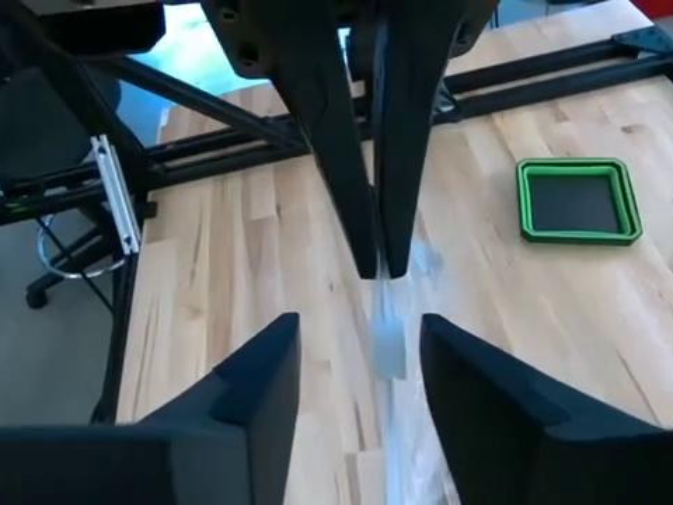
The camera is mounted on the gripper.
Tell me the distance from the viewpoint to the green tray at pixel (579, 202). about 50.7 centimetres
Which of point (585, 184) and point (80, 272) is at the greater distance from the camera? point (80, 272)
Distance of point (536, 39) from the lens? about 68.9 centimetres
